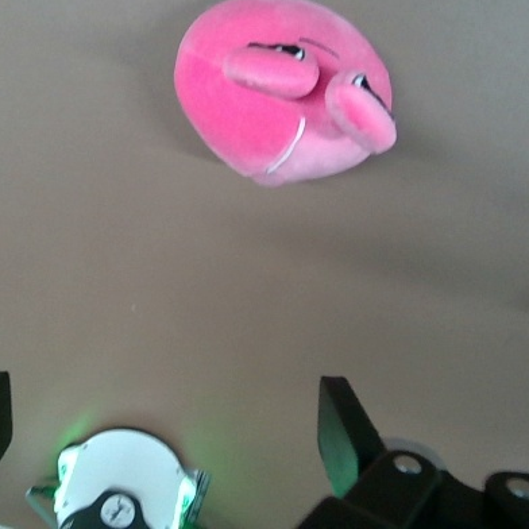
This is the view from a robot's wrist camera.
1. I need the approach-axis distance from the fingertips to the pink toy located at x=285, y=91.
7 in
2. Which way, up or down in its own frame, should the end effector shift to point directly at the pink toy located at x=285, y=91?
up
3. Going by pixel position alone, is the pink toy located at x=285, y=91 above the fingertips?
yes
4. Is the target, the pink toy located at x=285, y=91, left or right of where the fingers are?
right
